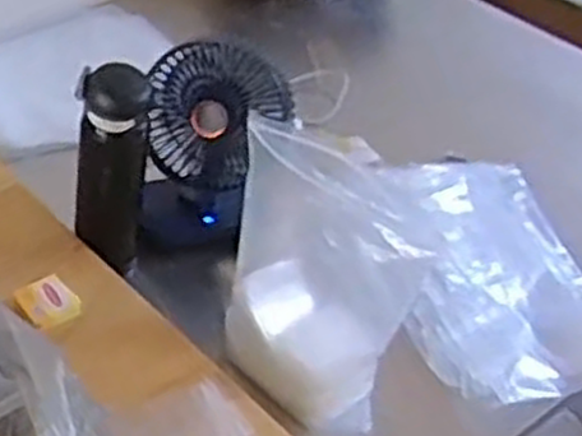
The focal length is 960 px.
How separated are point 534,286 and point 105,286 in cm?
44.0

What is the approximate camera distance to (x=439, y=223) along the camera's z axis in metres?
1.090

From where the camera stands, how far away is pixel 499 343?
3.210 ft

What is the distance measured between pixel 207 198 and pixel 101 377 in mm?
255

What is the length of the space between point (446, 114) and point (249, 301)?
2.974 ft

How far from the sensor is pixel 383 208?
0.742m

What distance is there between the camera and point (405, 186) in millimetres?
1089

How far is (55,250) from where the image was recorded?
90.9cm

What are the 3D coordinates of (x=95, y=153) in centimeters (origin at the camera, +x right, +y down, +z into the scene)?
(-18.0, -6.1, 87.9)

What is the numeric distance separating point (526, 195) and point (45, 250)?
52.9cm

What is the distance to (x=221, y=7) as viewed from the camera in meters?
1.549

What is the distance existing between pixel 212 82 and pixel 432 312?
12.11 inches

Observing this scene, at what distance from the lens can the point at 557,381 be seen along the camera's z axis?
3.116 feet

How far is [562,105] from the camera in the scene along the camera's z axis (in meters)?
1.532

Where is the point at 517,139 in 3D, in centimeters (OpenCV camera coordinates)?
(32.7, -11.4, 160.7)

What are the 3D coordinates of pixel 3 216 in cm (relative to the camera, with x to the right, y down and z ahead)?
(-28.8, -0.4, 93.8)

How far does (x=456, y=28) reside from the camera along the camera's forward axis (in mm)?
1622

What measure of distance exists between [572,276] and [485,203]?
117 millimetres
